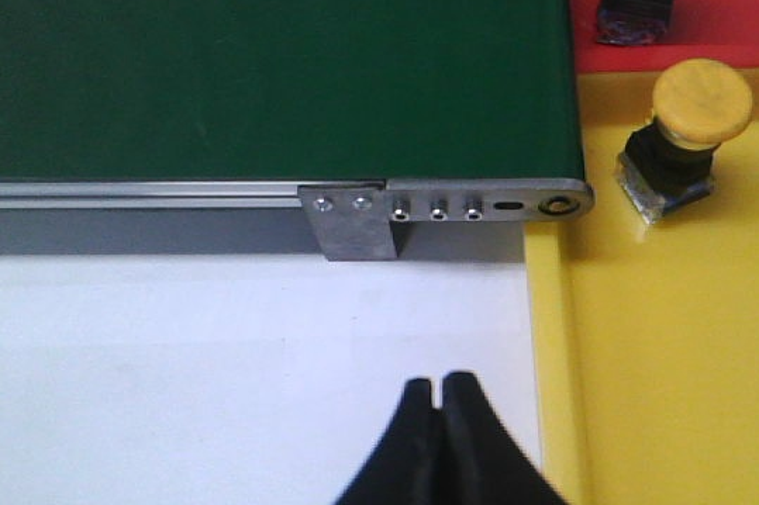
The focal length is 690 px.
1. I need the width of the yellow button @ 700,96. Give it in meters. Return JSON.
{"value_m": 0.038}
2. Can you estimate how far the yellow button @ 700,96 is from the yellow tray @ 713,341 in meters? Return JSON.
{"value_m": 0.109}
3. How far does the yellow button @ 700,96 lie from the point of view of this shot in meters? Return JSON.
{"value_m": 0.272}
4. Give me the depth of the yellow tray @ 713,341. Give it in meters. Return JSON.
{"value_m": 0.308}
